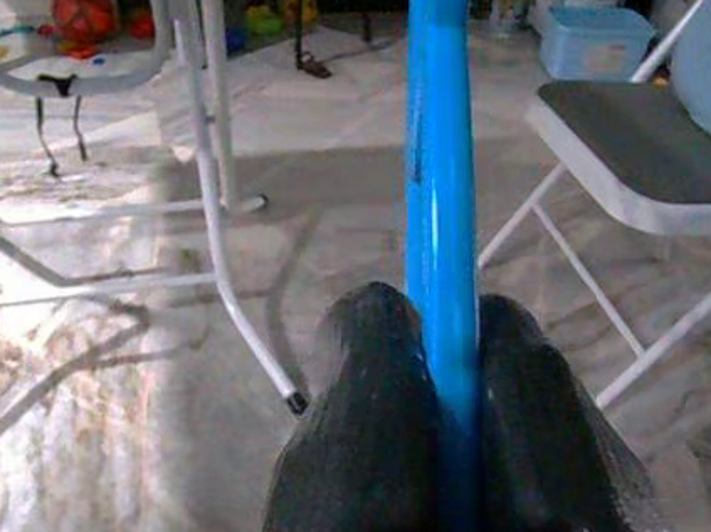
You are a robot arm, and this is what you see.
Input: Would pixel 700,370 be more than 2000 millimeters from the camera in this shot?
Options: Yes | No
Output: No
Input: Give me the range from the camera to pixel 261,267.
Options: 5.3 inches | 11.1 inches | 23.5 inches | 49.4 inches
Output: 49.4 inches
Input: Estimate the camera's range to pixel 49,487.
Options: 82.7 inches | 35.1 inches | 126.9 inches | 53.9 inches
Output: 35.1 inches
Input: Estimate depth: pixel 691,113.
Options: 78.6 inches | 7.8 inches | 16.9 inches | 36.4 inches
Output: 36.4 inches
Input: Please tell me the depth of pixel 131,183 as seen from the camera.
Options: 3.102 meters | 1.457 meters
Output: 1.457 meters
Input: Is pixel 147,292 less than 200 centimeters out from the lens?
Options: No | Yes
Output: Yes
